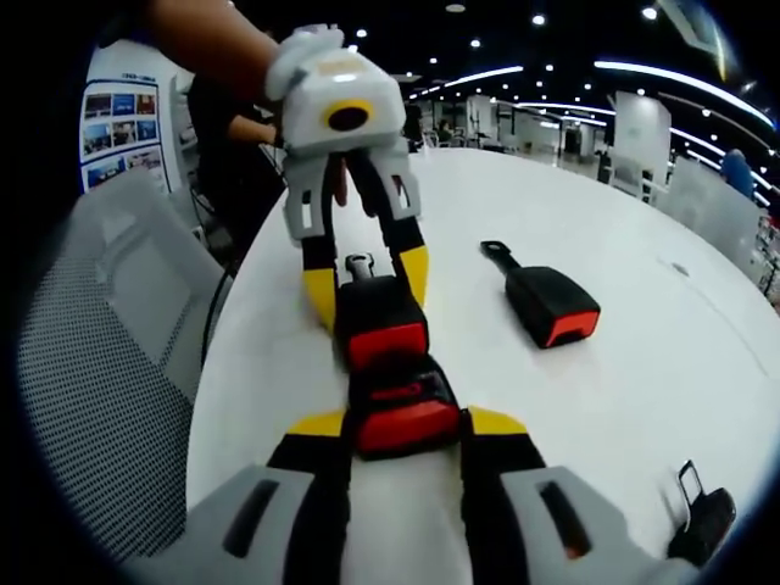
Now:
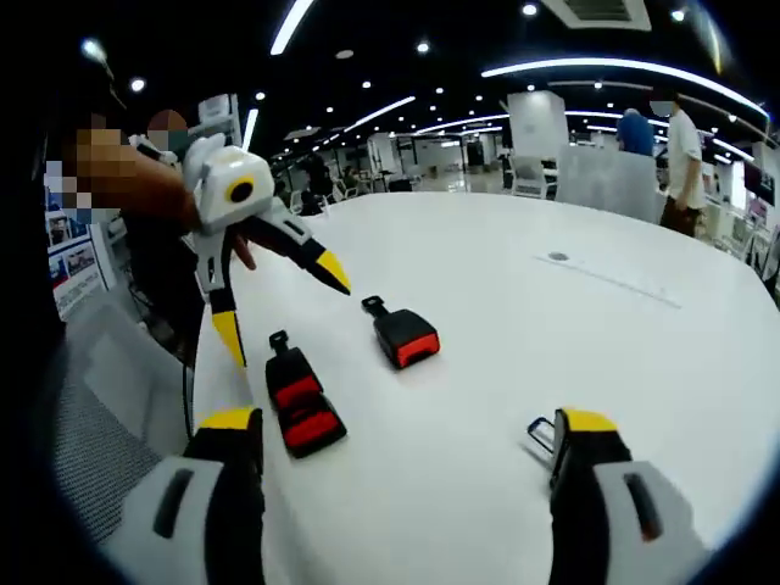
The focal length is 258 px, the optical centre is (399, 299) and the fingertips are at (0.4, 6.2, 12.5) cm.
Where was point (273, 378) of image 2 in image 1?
[351, 314]
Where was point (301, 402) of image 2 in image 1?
[393, 367]
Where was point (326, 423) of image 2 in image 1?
[436, 420]
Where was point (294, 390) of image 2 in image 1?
[383, 341]
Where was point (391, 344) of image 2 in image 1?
[547, 312]
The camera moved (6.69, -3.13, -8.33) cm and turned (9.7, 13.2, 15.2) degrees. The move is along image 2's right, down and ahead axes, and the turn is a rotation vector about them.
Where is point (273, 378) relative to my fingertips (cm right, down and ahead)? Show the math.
Same point in image 1: (351, 314)
Lens distortion: too large to triangulate
Depth ≈ 21.8 cm
Right of the camera ≈ -12.0 cm
Down from the camera ≈ 7.5 cm
Offset = (right, down, depth) - fingertips = (-12.0, 7.5, 21.8) - (0.4, 6.2, 12.5) = (-12.4, 1.3, 9.3) cm
Is that point where the fingertips would close? no
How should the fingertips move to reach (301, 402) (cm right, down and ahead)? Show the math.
Same point in image 1: (393, 367)
Lens distortion: too large to triangulate
Depth ≈ 19.8 cm
Right of the camera ≈ -8.4 cm
Down from the camera ≈ 8.8 cm
Offset = (right, down, depth) - fingertips = (-8.4, 8.8, 19.8) - (0.4, 6.2, 12.5) = (-8.8, 2.6, 7.3) cm
Is that point where the fingertips would close? no
